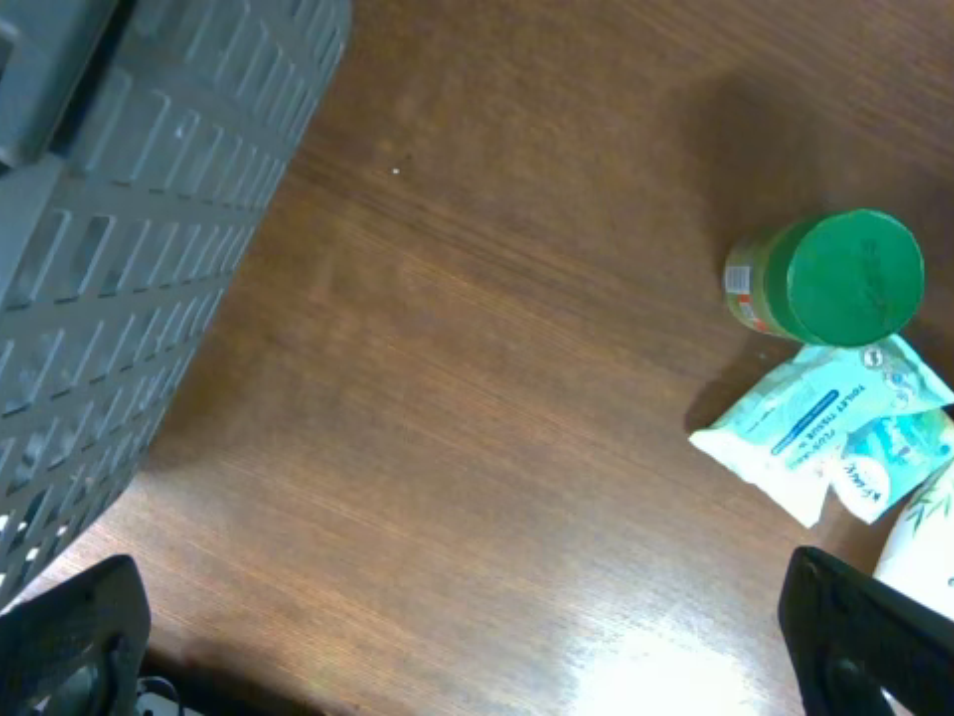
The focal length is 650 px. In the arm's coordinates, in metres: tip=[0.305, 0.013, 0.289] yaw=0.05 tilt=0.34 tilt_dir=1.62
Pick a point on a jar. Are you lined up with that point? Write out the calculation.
Jar: at (827, 277)
Spot straight below the gripper: (467, 359)
Offset right in the picture ~ 0.171 m
Offset up in the picture ~ 0.052 m
Picture right, in the arm's axes = (cos(yaw), sin(yaw)) = (cos(0.05), sin(0.05)) = (0.999, 0.050)
Picture up, in the arm's axes = (-sin(yaw), cos(yaw)) = (-0.050, 0.999)
Move = offset right * picture right + offset up * picture up = 0.171 * (0.999, 0.050) + 0.052 * (-0.050, 0.999) = (0.168, 0.060) m
New position = tip + move = (0.305, 0.013) + (0.168, 0.060) = (0.473, 0.073) m
Distance to move = sqrt(0.168**2 + 0.060**2) = 0.178 m
Lined up (within 0.02 m)? 0.178 >= 0.02, so no
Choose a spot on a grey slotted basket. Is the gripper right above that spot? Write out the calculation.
Grey slotted basket: at (84, 255)
Spot straight below the gripper: (467, 359)
Offset right in the picture ~ -0.109 m
Offset up in the picture ~ 0.051 m
Picture right, in the arm's axes = (cos(yaw), sin(yaw)) = (cos(0.05), sin(0.05)) = (0.999, 0.050)
Picture up, in the arm's axes = (-sin(yaw), cos(yaw)) = (-0.050, 0.999)
Move = offset right * picture right + offset up * picture up = -0.109 * (0.999, 0.050) + 0.051 * (-0.050, 0.999) = (-0.111, 0.045) m
New position = tip + move = (0.305, 0.013) + (-0.111, 0.045) = (0.194, 0.058) m
Distance to move = sqrt((-0.111)**2 + 0.045**2) = 0.120 m
Lined up (within 0.02 m)? 0.120 >= 0.02, so no
